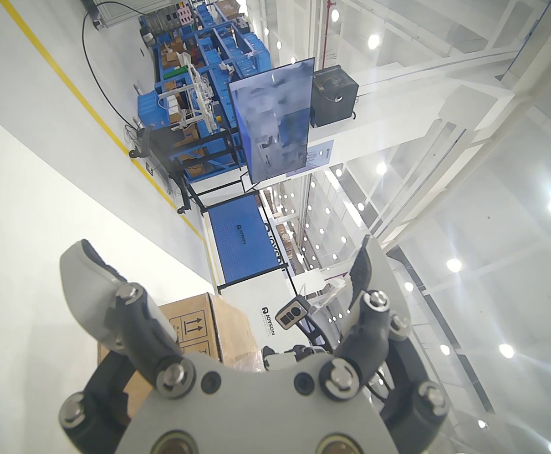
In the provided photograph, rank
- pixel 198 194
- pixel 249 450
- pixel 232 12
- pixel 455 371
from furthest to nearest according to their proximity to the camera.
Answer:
1. pixel 455 371
2. pixel 232 12
3. pixel 198 194
4. pixel 249 450

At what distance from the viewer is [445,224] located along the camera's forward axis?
4823mm

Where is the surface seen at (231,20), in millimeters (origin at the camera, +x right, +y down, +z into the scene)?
(-847, -4068, 4061)

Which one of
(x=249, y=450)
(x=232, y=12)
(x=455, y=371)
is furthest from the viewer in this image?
(x=455, y=371)

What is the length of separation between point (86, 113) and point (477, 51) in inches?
219.44

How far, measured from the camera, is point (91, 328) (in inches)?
2.63

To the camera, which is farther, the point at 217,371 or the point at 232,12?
the point at 232,12

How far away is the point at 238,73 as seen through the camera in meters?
3.446

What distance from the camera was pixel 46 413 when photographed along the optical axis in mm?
168

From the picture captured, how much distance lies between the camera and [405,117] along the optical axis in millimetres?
3608

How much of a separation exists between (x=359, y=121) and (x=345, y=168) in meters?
2.210

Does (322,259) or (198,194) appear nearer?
(198,194)

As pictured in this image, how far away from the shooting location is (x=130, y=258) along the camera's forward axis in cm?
40.0

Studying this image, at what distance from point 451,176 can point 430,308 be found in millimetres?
3081

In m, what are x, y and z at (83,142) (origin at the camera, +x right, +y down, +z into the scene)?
(-1.259, -0.559, 1.295)

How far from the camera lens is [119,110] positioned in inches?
77.13

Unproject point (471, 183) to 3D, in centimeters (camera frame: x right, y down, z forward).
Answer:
(380.0, -84.1, 427.8)

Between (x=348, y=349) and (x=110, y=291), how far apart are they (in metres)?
0.082

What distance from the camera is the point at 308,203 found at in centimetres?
639.8

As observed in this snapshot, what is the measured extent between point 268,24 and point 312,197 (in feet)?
14.562

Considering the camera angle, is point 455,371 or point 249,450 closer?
point 249,450

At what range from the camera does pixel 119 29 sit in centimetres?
259.6

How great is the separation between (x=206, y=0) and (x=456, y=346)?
9293mm
